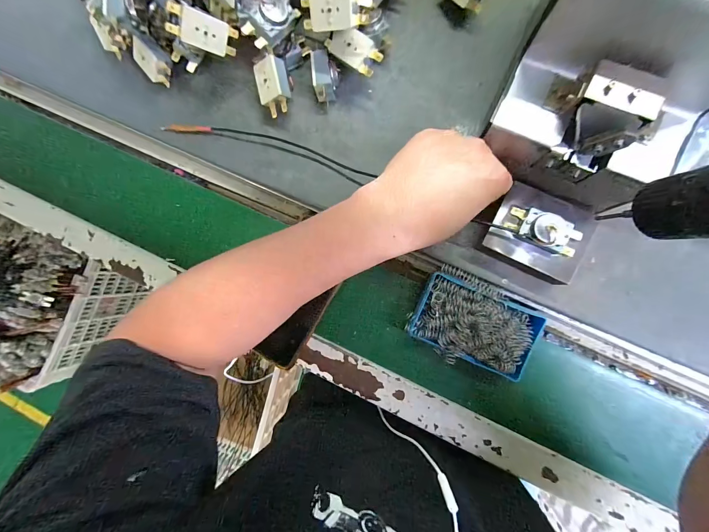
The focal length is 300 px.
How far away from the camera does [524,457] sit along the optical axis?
0.314 meters

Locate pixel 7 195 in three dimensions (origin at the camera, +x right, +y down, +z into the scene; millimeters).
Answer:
(-458, -93, 400)

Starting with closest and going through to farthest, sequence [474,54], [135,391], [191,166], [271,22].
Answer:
[135,391] < [271,22] < [474,54] < [191,166]

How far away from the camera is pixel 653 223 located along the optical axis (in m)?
0.162

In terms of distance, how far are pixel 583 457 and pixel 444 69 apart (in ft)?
1.400

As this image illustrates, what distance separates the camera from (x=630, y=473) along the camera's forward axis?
1.007 feet

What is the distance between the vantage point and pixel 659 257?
27.4cm

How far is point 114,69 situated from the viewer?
0.362 m

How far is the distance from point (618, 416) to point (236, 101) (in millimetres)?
524

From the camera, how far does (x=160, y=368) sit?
207 millimetres

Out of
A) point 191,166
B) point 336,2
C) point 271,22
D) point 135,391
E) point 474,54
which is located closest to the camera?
point 135,391

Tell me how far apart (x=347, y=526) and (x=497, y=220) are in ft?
0.877

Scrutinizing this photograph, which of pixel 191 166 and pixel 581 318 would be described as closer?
pixel 581 318

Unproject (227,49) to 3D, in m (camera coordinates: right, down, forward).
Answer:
(-0.124, -0.212, 0.297)

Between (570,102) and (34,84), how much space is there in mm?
627

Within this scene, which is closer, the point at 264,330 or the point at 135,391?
the point at 135,391

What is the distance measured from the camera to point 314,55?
30.1cm

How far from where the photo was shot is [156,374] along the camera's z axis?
0.204 m

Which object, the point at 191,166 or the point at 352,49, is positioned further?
the point at 191,166

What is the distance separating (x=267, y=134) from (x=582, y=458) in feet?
1.560

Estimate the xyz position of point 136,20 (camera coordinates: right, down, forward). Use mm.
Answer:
(-206, -232, 286)

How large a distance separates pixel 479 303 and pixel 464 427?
140mm

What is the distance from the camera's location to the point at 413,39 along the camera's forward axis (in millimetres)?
317
